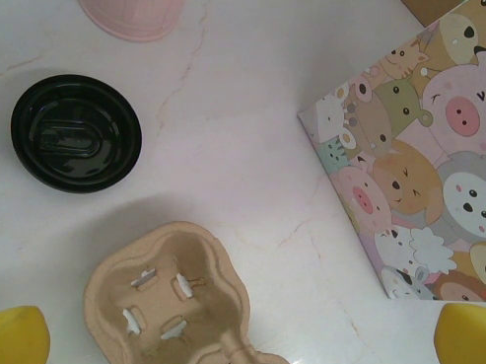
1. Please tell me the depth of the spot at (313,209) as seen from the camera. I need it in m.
0.378
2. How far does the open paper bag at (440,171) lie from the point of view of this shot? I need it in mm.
281
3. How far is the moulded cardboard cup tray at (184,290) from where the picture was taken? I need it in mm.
304
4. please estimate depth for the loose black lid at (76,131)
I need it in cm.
29.1
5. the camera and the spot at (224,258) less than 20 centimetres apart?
No.
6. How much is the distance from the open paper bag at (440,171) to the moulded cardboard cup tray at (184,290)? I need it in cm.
21.1
